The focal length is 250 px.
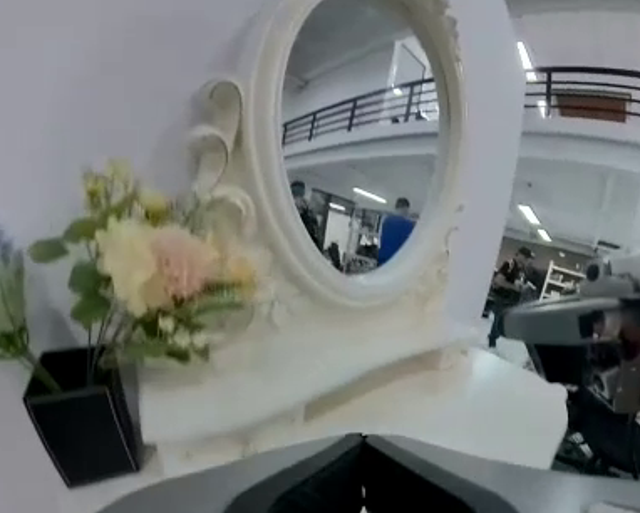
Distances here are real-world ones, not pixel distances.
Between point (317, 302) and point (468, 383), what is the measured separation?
41.6cm

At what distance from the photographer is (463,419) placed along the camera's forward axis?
0.346m

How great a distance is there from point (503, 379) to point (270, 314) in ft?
2.000

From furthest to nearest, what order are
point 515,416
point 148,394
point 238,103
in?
point 515,416 → point 238,103 → point 148,394

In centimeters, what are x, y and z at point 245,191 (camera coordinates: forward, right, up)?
(31.7, -9.2, 8.0)

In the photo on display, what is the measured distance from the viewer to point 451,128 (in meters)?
0.583

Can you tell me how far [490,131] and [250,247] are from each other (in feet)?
2.866

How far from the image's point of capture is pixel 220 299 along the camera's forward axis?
0.783 ft

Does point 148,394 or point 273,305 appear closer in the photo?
point 148,394

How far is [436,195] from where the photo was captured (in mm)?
615

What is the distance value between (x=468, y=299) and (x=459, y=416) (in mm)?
596

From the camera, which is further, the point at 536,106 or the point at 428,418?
the point at 536,106

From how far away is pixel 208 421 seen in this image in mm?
206

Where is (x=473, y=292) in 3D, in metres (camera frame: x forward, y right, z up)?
(0.872, 0.600, -0.124)

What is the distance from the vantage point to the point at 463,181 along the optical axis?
0.609m

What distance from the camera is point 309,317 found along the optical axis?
1.355ft

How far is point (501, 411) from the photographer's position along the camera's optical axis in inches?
14.38

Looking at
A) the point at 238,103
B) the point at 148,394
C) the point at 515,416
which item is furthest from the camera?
the point at 515,416

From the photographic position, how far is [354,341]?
0.424 metres

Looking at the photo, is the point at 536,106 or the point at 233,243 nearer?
the point at 233,243

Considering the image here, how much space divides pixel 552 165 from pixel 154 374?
4.040 m

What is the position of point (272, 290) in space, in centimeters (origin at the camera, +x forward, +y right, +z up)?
(36.6, -6.9, -4.8)

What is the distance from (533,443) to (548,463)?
5.0cm
